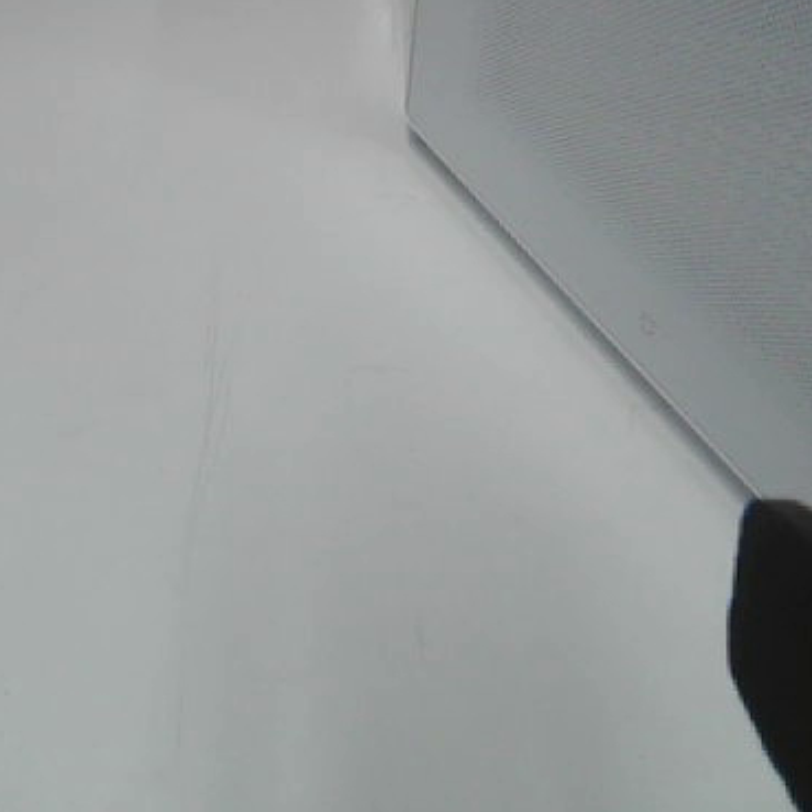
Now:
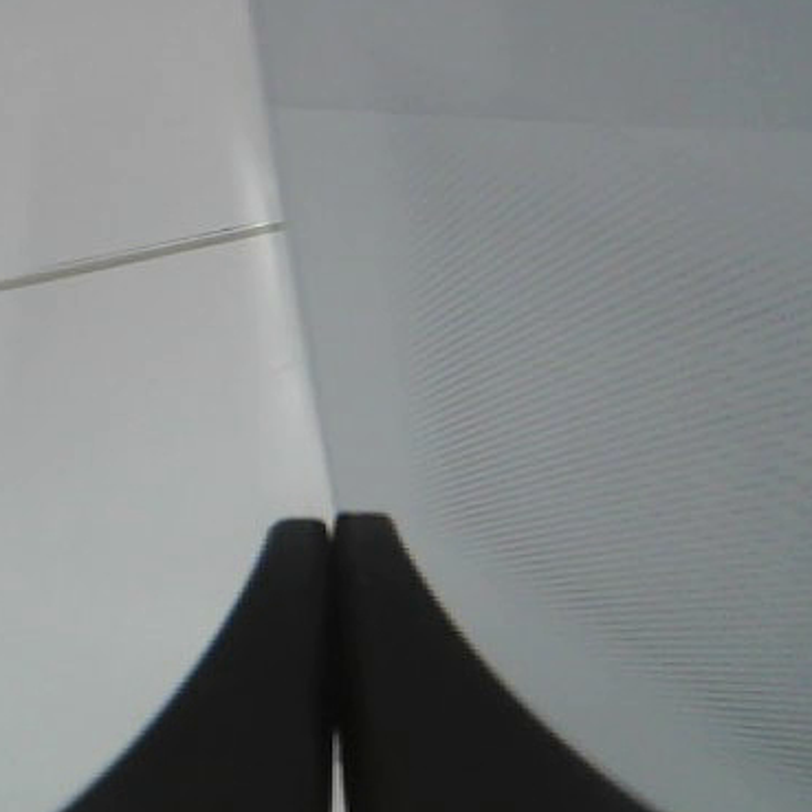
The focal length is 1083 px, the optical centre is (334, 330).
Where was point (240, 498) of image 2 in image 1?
[332, 85]
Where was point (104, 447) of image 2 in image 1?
[236, 31]
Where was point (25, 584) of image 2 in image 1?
[171, 104]
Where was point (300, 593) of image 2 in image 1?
on the gripper
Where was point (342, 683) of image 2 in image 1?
on the gripper
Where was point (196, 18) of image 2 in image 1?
out of view
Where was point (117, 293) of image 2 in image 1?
out of view
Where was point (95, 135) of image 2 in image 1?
out of view
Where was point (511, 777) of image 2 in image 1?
on the gripper
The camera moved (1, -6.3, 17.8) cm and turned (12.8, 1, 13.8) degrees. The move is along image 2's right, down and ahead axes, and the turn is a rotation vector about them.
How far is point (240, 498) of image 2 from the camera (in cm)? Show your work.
Match in image 1: (332, 85)
Lens distortion: small
Corrected for the turn = (332, 85) rotated by (-12.8, -1, -13.8) degrees = (285, 338)
Shift in y = 338 - 498 = -160 px
Pixels from centre = 338 - 330 = 8 px
Depth = (focal length × move down - pixels from centre × move ahead) / shift = (1083 × (-6.3) - 8 × 17.8) / (-160) = (-6822.9 - 142.4) / (-160) = -6965.3 / (-160) = 43.5 cm
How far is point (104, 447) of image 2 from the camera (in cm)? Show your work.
Match in image 1: (236, 31)
Lens distortion: small
Corrected for the turn = (236, 31) rotated by (-12.8, -1, -13.8) degrees = (183, 310)
Shift in y = 310 - 447 = -137 px
Pixels from centre = 310 - 330 = -20 px
Depth = (focal length × move down - pixels from centre × move ahead) / shift = (1083 × (-6.3) - (-20) × 17.8) / (-137) = (-6822.9 - (-356)) / (-137) = -6466.9 / (-137) = 47.2 cm
